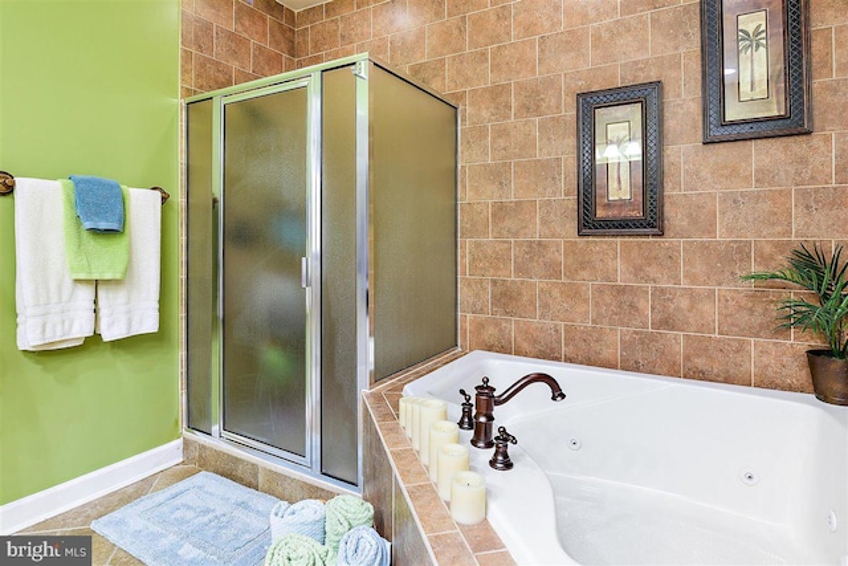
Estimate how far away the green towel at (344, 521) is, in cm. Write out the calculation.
Endpoints: (332, 498), (332, 565)
True span ≈ 23.5 cm
Span in pixels = 565 - 498 = 67 px
Focal length ≈ 460 px
Distance from the camera = focal length * true span / span in pixels = 460 * 23.5 / 67 = 161.3 cm
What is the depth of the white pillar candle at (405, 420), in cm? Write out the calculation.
Endpoints: (407, 396), (406, 436)
True span ≈ 14.0 cm
Span in pixels = sqrt((407 - 406)^2 + (436 - 396)^2) = 40 px
Distance from the camera = focal length * true span / span in pixels = 460 * 14.0 / 40 = 161.0 cm
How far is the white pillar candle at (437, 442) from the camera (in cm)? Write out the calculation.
Endpoints: (441, 420), (435, 483)
True span ≈ 18.9 cm
Span in pixels = sqrt((441 - 435)^2 + (483 - 420)^2) = 63 px
Distance from the camera = focal length * true span / span in pixels = 460 * 18.9 / 63 = 138.0 cm
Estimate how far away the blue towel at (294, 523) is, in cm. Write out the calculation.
Endpoints: (269, 521), (325, 521)
True span ≈ 19.7 cm
Span in pixels = 325 - 269 = 56 px
Distance from the camera = focal length * true span / span in pixels = 460 * 19.7 / 56 = 161.8 cm
